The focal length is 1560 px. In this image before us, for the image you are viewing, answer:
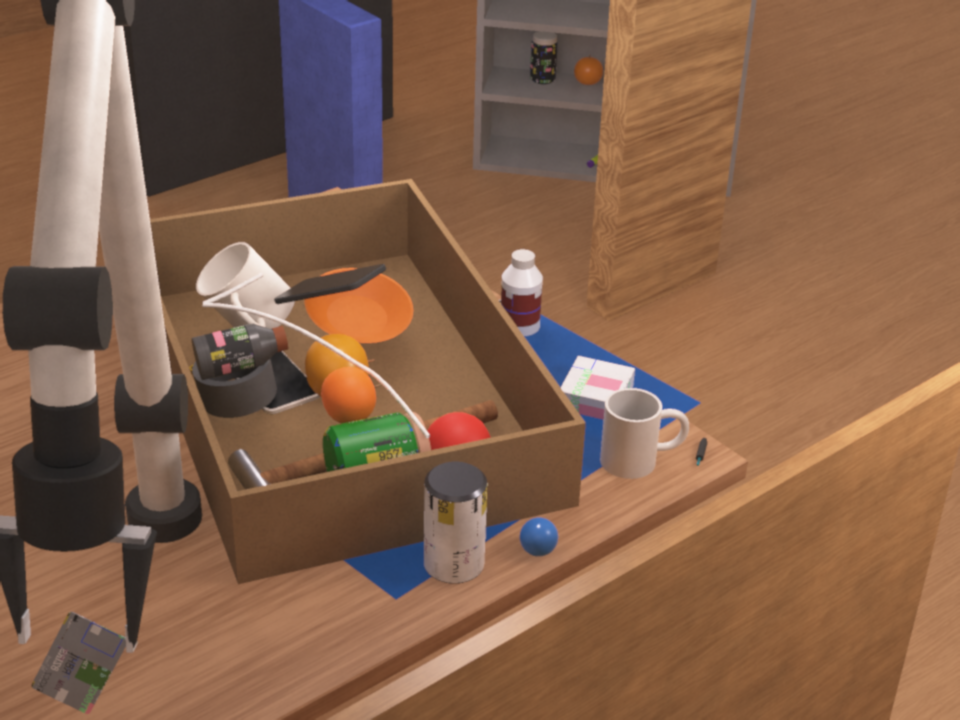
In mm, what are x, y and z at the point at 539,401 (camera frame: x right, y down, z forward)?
(70, 49, 1835)

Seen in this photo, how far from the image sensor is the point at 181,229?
2.093 meters

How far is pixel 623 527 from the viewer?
177.1 cm

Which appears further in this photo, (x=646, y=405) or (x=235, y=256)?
(x=235, y=256)

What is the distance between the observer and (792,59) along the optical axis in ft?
14.356

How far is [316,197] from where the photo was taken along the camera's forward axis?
214.1cm

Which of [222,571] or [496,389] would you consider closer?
[222,571]

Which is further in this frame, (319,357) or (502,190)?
(502,190)

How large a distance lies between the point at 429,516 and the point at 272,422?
344 mm

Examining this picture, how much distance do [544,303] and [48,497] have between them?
2172 millimetres

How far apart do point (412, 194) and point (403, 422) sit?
0.498m

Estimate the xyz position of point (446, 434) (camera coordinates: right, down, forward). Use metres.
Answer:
(-0.038, 0.085, 1.774)

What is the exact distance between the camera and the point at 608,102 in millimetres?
3002

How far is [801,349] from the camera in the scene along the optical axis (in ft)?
10.428

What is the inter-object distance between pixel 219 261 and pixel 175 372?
9.51 inches

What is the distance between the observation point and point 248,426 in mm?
1903

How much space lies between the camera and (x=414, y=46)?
4.380 metres
